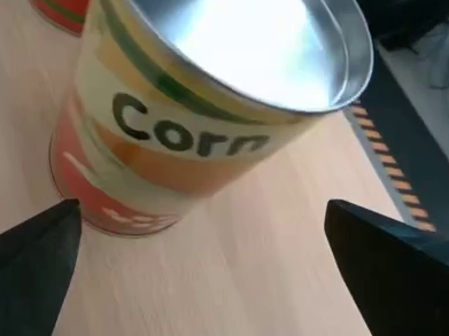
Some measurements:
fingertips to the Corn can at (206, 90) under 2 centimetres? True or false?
False.
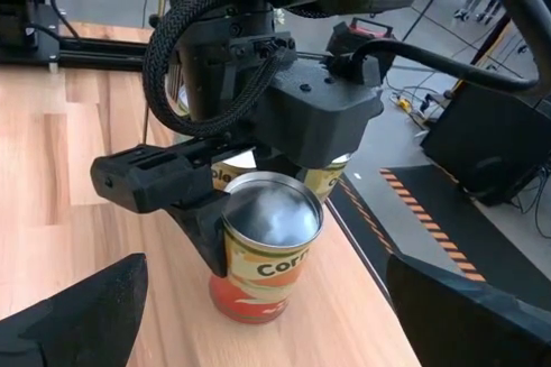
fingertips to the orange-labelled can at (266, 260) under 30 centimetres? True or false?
True.
